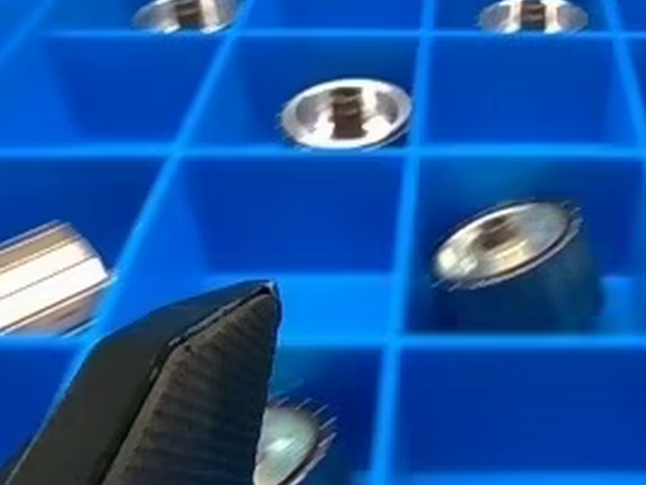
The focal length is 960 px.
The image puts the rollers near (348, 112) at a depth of 23.5 cm.
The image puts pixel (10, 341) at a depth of 17.2 cm.
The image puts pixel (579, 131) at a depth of 25.0 cm.
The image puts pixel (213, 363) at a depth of 8.9 cm.
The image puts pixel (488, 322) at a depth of 18.3 cm.
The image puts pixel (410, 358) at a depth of 16.4 cm.
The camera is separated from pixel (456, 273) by 18.9 cm.
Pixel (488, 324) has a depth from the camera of 18.3 cm.
